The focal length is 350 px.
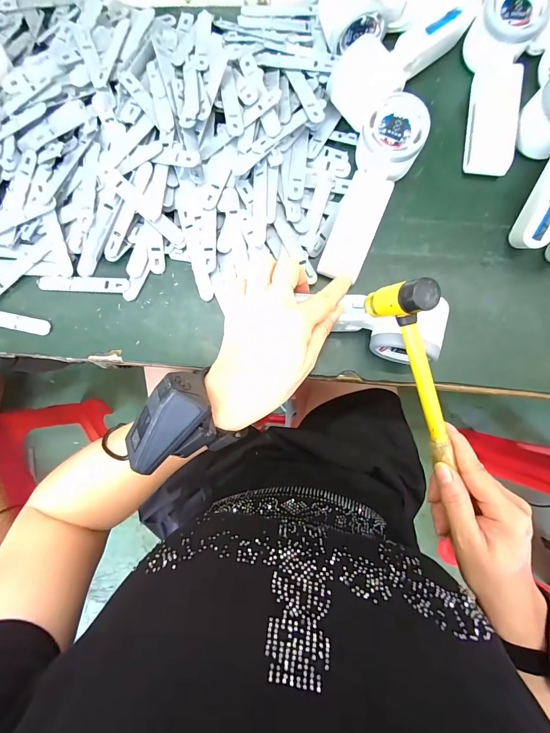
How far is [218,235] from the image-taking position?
0.341 m

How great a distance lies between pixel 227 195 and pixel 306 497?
30.3 centimetres

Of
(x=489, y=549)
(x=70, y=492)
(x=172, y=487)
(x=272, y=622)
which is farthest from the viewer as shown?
(x=172, y=487)

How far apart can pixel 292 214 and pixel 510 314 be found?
0.236 meters

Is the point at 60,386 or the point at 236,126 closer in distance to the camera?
the point at 236,126

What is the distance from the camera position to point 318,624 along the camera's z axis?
0.610 feet

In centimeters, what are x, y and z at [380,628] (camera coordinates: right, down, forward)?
(5.7, 14.1, 18.6)

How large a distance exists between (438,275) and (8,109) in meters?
0.462

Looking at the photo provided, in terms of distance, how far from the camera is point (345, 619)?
0.188 m

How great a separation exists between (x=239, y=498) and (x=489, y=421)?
103.5cm

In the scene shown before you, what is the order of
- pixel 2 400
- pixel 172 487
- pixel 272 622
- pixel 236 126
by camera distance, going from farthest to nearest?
pixel 2 400
pixel 172 487
pixel 236 126
pixel 272 622

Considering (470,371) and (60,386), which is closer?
(470,371)

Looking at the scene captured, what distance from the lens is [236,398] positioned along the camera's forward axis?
25.2 centimetres

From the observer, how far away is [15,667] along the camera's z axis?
0.178 meters

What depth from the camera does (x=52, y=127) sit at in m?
0.333

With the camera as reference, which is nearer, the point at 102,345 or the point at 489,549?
the point at 489,549

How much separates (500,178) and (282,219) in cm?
23.5

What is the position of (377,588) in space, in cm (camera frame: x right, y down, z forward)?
(6.0, 13.0, 20.2)

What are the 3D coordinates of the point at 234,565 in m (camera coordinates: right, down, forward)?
(-0.024, 0.117, 0.204)

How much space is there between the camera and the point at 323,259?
1.094 ft

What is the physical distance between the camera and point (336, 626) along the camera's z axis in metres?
0.185

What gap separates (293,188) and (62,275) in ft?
0.810

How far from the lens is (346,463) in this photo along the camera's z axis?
17.27 inches
